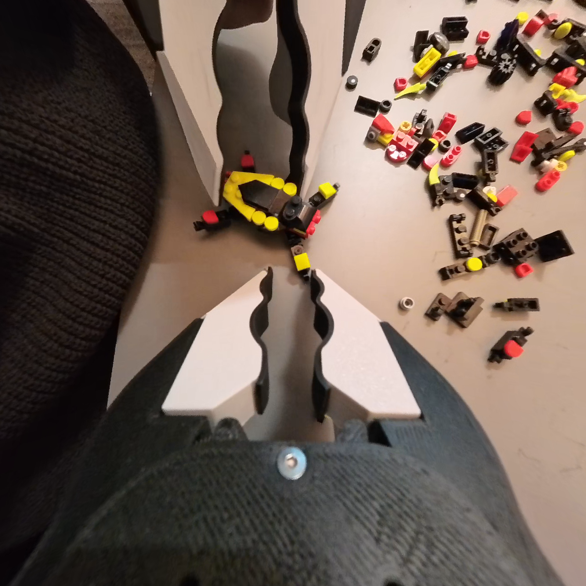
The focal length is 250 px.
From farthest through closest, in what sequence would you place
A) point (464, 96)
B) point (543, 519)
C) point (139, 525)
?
point (464, 96)
point (543, 519)
point (139, 525)

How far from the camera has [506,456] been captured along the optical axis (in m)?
0.139

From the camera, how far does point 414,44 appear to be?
18.2 centimetres

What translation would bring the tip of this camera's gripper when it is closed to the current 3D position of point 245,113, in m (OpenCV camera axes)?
(-0.034, -0.114, 0.023)

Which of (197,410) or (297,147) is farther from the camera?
(297,147)

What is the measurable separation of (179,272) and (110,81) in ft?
0.379

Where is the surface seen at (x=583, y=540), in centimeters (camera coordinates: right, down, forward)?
(15.6, 13.2, 13.2)

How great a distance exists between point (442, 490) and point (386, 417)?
0.018m

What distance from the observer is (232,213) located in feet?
0.515

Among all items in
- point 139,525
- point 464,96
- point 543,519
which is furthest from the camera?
point 464,96

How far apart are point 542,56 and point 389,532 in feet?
0.988

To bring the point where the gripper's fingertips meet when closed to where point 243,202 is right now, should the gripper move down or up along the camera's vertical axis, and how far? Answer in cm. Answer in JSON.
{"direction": "up", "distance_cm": 3.8}

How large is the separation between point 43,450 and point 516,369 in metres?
0.286

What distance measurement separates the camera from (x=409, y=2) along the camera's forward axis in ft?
0.615

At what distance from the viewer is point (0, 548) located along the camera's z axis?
161 mm

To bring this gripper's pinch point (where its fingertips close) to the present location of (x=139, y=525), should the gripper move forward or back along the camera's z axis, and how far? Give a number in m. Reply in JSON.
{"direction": "back", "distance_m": 0.111}

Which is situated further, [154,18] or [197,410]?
[154,18]

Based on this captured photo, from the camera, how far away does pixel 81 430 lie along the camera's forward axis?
155mm

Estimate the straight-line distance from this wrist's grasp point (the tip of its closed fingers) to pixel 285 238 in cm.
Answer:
2.4

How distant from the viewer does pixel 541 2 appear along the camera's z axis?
18.5cm

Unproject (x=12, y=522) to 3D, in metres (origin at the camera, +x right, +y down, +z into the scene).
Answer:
(-0.178, 0.146, 0.156)

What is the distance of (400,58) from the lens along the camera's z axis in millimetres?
180

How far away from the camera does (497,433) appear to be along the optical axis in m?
0.141

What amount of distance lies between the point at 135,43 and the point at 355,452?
60.95 inches

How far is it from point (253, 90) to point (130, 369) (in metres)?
0.208

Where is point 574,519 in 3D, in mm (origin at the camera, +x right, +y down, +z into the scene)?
(153, 123, 133)

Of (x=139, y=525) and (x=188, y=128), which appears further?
(x=188, y=128)
